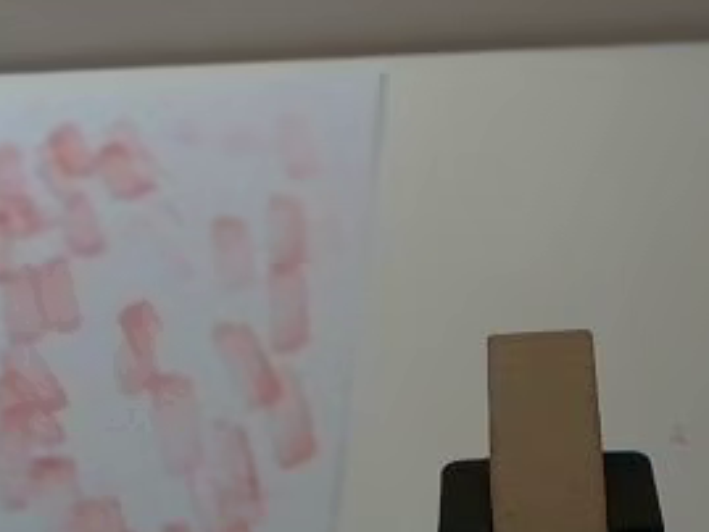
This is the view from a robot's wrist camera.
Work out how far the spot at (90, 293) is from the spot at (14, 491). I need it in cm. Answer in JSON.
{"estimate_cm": 8.1}
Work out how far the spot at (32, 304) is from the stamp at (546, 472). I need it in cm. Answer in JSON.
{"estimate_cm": 27.8}
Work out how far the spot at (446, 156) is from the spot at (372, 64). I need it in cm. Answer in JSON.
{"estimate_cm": 7.5}
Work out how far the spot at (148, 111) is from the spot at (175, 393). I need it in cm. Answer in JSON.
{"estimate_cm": 16.0}
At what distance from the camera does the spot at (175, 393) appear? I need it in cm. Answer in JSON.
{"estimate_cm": 35.8}
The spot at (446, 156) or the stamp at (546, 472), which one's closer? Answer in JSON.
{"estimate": "stamp at (546, 472)"}
